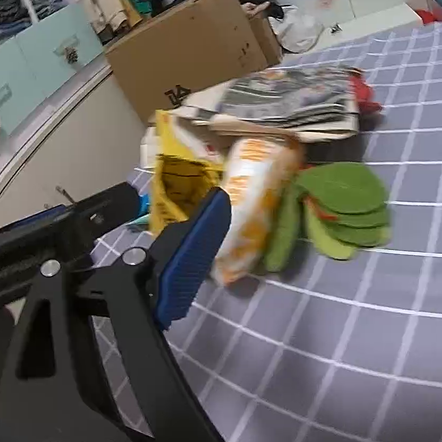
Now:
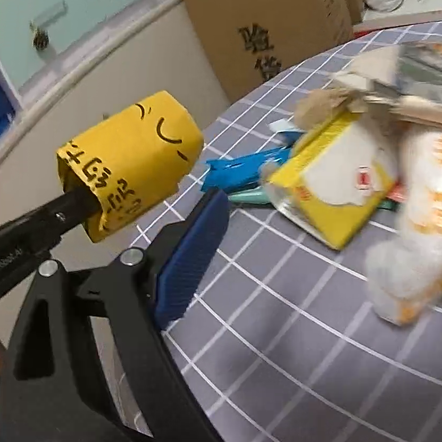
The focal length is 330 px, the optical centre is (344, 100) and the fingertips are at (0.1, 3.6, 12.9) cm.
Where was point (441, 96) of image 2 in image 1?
[255, 112]
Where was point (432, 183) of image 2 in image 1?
[229, 172]
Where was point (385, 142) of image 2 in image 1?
[221, 153]
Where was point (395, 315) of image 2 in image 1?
[222, 277]
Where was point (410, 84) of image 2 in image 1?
[232, 108]
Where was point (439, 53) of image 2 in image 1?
[269, 79]
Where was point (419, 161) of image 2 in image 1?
[230, 161]
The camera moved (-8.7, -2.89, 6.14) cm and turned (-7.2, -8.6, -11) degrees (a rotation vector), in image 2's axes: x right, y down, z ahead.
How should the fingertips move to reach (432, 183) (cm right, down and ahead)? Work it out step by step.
Same point in image 1: (229, 172)
Lens distortion: too large to triangulate
Estimated depth ≈ 14.3 cm
Right of the camera ≈ 4.0 cm
Down from the camera ≈ 3.8 cm
Offset = (right, down, depth) − fingertips = (4.0, 3.8, 14.3) − (0.1, 3.6, 12.9) = (3.9, 0.2, 1.4) cm
Would the fingertips close on that exact spot? maybe
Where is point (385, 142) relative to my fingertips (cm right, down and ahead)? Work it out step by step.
Same point in image 1: (221, 153)
Lens distortion: too large to triangulate
Estimated depth ≈ 21.2 cm
Right of the camera = (x − centre x) × depth ÷ focal length = (385 − 344) × 21.2 ÷ 330 = 2.6 cm
Down from the camera = (y − centre y) × depth ÷ focal length = (142 − 100) × 21.2 ÷ 330 = 2.7 cm
Offset = (right, down, depth) − fingertips = (2.6, 2.7, 21.2) − (0.1, 3.6, 12.9) = (2.5, -0.9, 8.3) cm
Would the fingertips close on that exact spot? no
